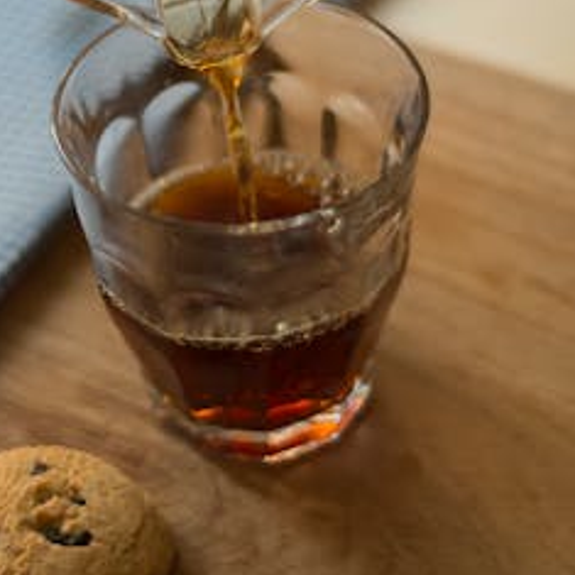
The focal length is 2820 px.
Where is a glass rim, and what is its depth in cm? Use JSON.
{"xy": [265, 226], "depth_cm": 58.5}
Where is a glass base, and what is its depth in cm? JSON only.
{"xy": [275, 439], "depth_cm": 63.7}
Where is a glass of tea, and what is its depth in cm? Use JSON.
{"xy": [250, 221], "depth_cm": 64.0}
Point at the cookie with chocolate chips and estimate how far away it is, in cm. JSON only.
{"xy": [52, 537], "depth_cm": 59.5}
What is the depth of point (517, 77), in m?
0.721
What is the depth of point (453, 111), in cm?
71.2
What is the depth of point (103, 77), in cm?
63.2
